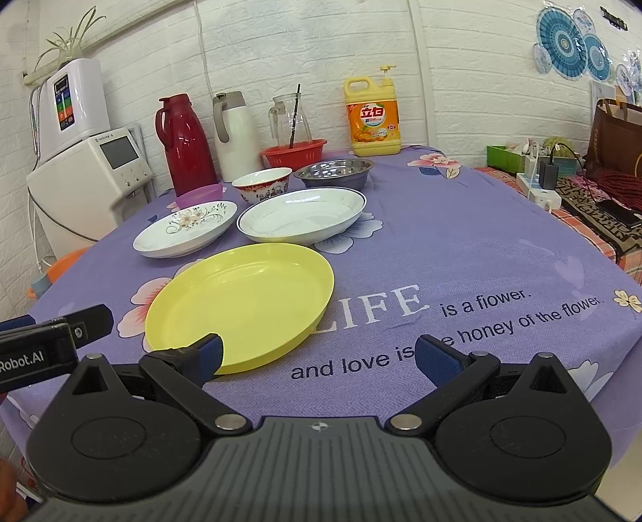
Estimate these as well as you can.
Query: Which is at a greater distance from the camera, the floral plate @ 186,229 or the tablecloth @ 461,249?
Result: The floral plate is deeper.
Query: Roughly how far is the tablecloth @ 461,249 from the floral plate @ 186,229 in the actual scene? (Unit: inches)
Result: ~16.7 inches
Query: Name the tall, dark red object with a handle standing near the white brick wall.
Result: A thermos jug
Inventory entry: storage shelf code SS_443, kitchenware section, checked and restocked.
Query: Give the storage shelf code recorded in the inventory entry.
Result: SS_443
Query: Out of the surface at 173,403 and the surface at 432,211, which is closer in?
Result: I'd say the surface at 173,403.
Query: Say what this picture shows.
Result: A black robotic gripper is in front of a cloth-covered table holding plates, bowls, jugs and other household items.
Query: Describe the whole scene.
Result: A table with a purple floral cloth stands by a white brick-patterned wall, with a yellow plate, white plates and several bowls on it. Behind them are a red jug, a white jug, a glass pitcher and a yellow-orange bottle, with white appliances to the left. A black gripper fills the foreground, and a second surface at the right holds a brown bag and a power strip.
